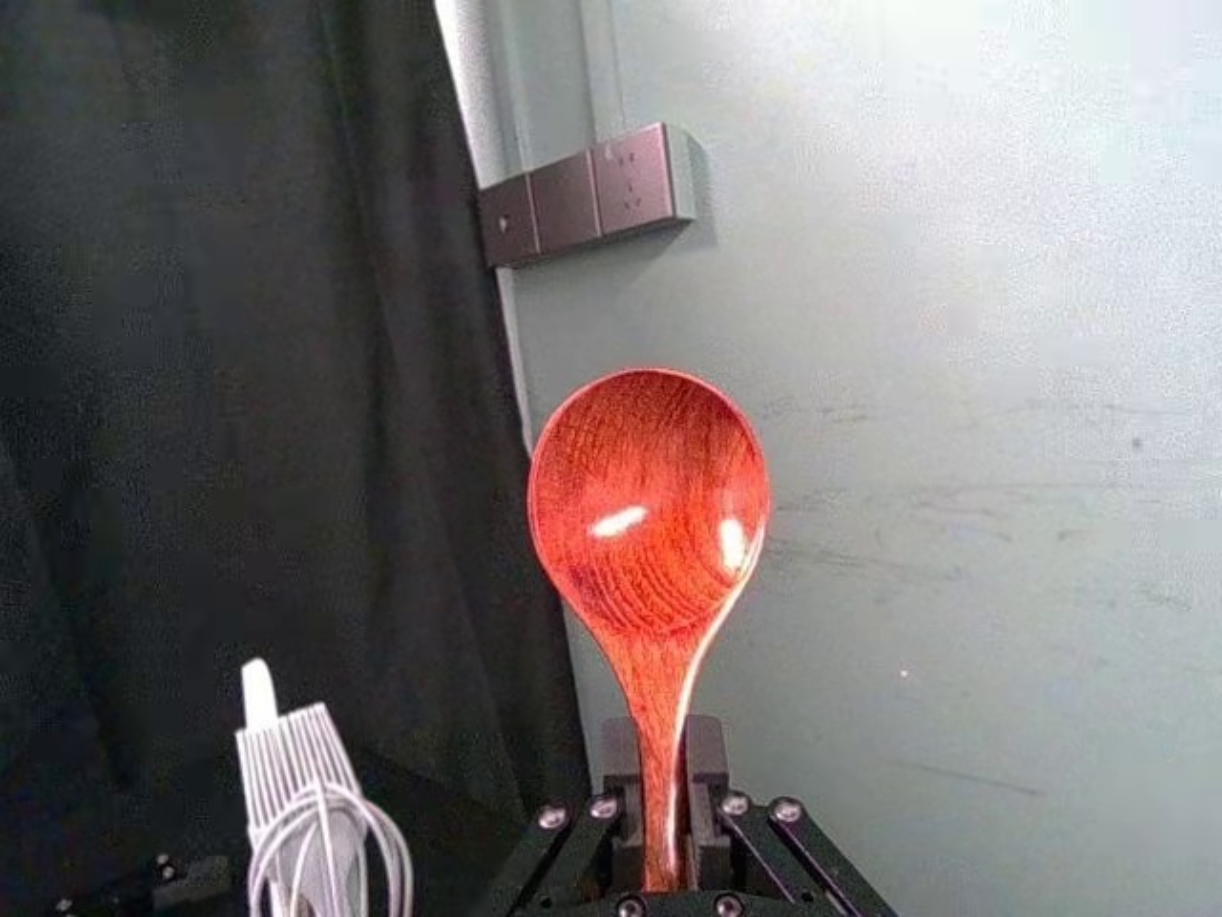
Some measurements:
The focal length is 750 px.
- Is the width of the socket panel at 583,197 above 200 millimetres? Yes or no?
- No
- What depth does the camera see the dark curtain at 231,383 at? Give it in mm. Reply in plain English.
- 765 millimetres.
